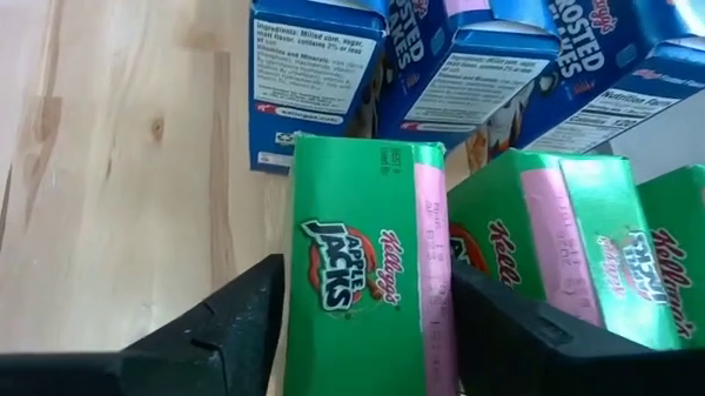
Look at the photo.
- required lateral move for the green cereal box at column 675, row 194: Right
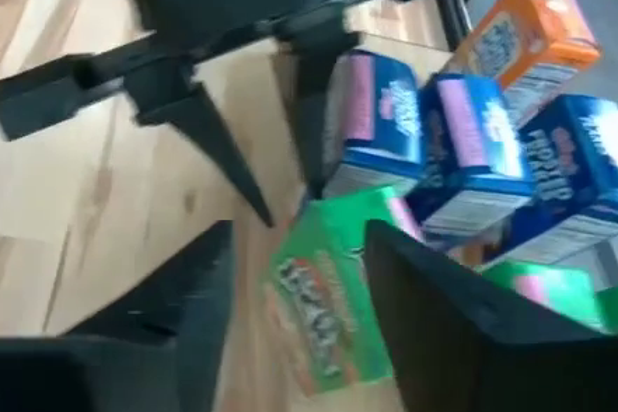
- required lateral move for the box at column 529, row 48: Right
